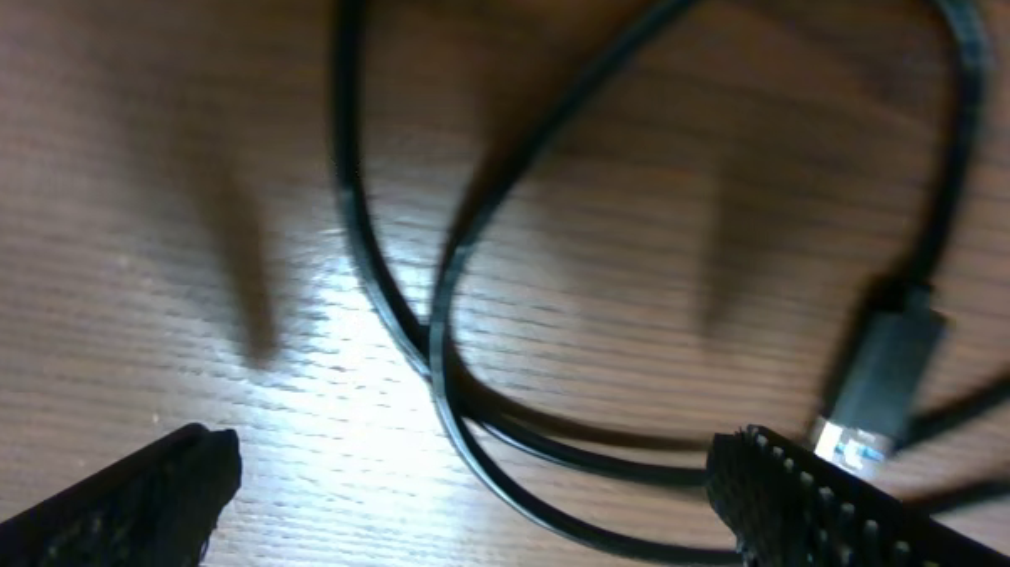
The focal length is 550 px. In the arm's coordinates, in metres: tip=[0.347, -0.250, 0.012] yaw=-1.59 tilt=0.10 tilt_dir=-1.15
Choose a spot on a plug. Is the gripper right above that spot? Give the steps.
Plug: pixel (885, 374)
Where the gripper would land: (464, 390)
Error right in the picture ≈ 0.087 m
Error up in the picture ≈ 0.005 m
Picture right, in the arm's axes = (cos(yaw), sin(yaw)) = (cos(-1.59), sin(-1.59)) = (-0.019, -1.000)
Picture up, in the arm's axes = (-sin(yaw), cos(yaw)) = (1.000, -0.019)
Move = error right × picture right + error up × picture up = 0.087 × (-0.019, -1.000) + 0.005 × (1.000, -0.019) = (0.003, -0.087) m
Target = tip + move = (0.347, -0.250) + (0.003, -0.087) = (0.350, -0.337) m
Distance to move = √(0.003² + (-0.087)²) = 0.087 m
Lined up (within 0.02 m)? 0.087 ≥ 0.02, so no
